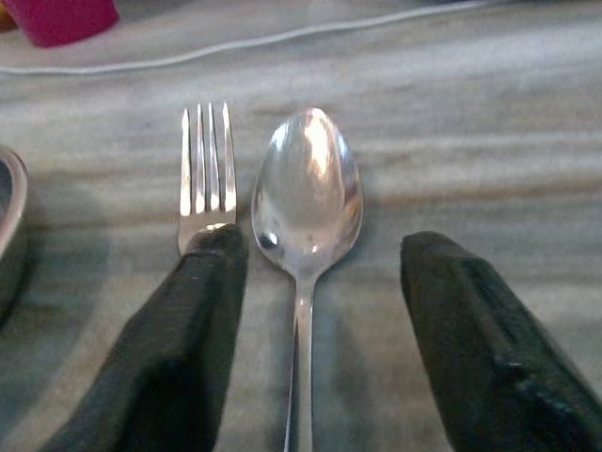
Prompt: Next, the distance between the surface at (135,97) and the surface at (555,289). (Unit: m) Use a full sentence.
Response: The segment joining the surface at (135,97) and the surface at (555,289) has a length of 0.225 m.

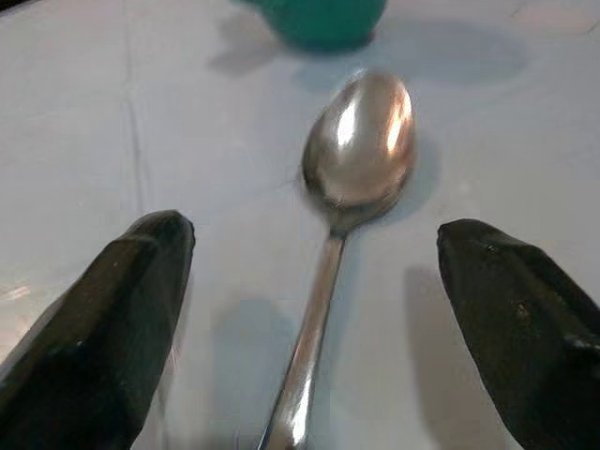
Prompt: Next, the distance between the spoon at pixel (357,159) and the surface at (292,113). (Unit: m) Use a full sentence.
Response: The segment joining the spoon at pixel (357,159) and the surface at (292,113) has a length of 0.061 m.

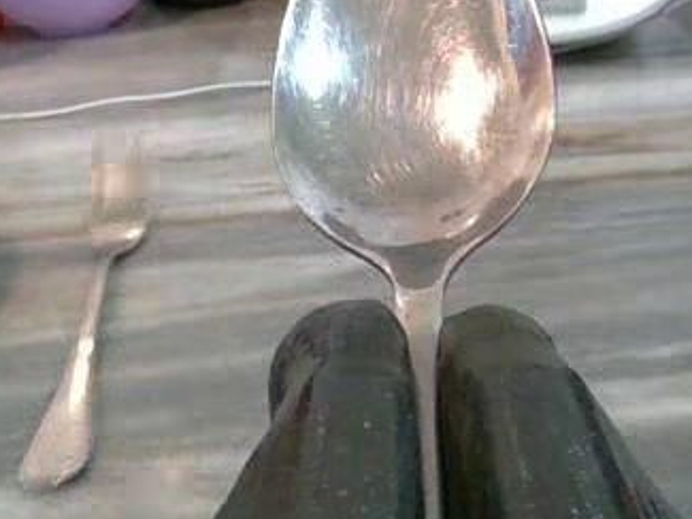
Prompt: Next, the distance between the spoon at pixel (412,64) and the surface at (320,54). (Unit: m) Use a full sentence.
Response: The segment joining the spoon at pixel (412,64) and the surface at (320,54) has a length of 0.014 m.

